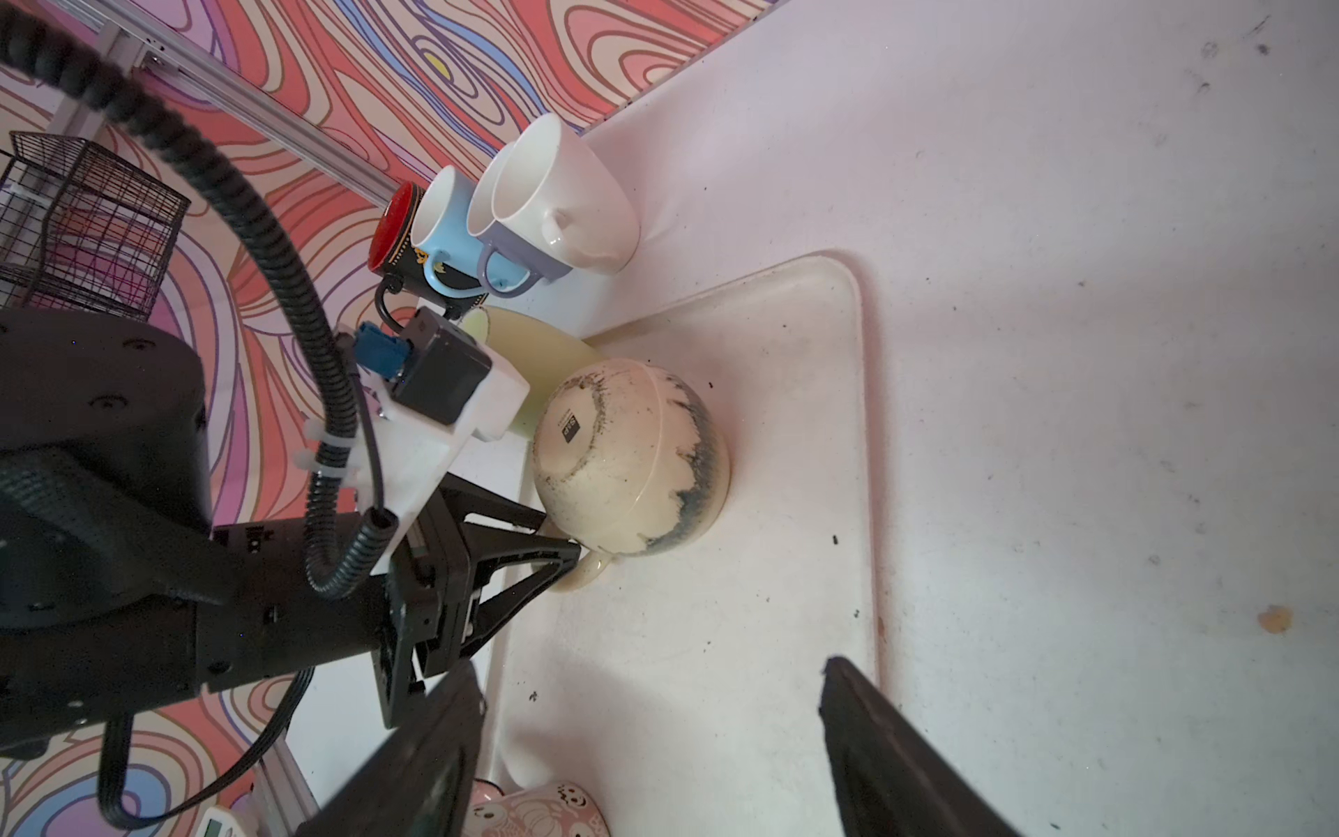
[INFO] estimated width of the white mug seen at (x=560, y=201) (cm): 7.6
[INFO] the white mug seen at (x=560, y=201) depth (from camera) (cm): 32.8
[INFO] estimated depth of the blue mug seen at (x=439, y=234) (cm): 44.5
